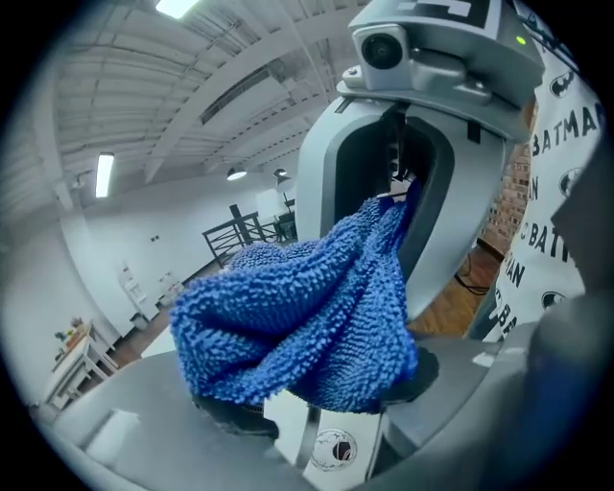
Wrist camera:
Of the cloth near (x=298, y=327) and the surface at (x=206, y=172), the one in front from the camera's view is the cloth near (x=298, y=327).
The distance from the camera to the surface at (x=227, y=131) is 2.41 metres.
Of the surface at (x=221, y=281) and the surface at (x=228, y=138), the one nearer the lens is the surface at (x=221, y=281).
